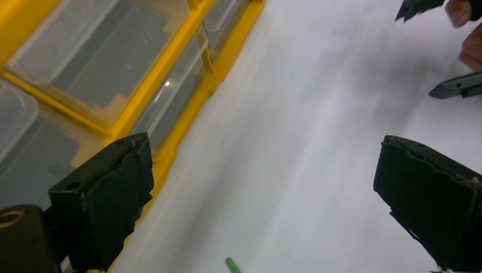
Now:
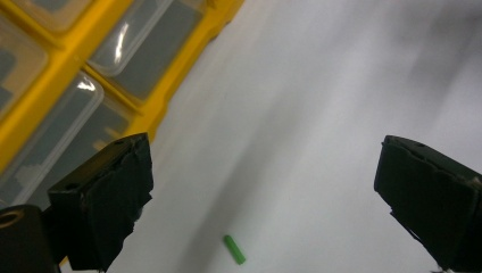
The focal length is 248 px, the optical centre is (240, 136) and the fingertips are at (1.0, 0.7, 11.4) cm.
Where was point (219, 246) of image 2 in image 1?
[222, 268]
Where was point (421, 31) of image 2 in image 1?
[380, 79]
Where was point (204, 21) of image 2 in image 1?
[203, 82]
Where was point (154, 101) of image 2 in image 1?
[166, 151]
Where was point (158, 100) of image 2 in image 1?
[169, 150]
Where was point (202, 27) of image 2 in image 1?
[203, 88]
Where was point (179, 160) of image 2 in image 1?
[188, 196]
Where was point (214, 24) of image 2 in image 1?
[212, 85]
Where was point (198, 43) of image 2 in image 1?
[199, 101]
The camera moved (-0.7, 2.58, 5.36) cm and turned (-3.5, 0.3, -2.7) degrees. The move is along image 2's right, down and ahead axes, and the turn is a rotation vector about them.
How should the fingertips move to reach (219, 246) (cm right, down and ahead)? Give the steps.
Same point in image 1: (222, 268)
Lens distortion: small
With the camera's turn undone = (222, 268) rotated by (3.5, -0.3, 2.7) degrees = (216, 248)
Shift in x = 216 − 219 = -3 px, too small to triangulate
Depth by eye ≈ 20.7 cm
Right of the camera = (x − centre x) × depth / focal length = (219 − 240) × 20.7 / 248 = -1.8 cm
Down from the camera = (y − centre y) × depth / focal length = (246 − 136) × 20.7 / 248 = 9.2 cm
From the fingertips = (right, down, depth) − fingertips = (-1.8, 9.2, 20.7) − (1.0, 0.7, 11.4) = (-2.8, 8.5, 9.3) cm
Between the fingers? no
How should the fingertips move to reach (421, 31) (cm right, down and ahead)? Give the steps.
Same point in image 1: (380, 79)
Lens distortion: small
With the camera's turn undone = (380, 79) rotated by (3.5, -0.3, 2.7) degrees = (383, 70)
Shift in y = 70 − 31 = 39 px
Pixels from centre = 70 − 136 = -66 px
Depth = (focal length × move down − pixels from centre × move ahead) / shift = (248 × 2.58 − (-66) × 5.36) / 39 = (639.84 − (-353.76)) / 39 = 993.6 / 39 = 25.5 cm
Right of the camera ≈ 18.8 cm
Down from the camera ≈ -11.0 cm
From the fingertips = (right, down, depth) − fingertips = (18.8, -11.0, 25.5) − (1.0, 0.7, 11.4) = (17.8, -11.7, 14.1) cm
Between the fingers? no
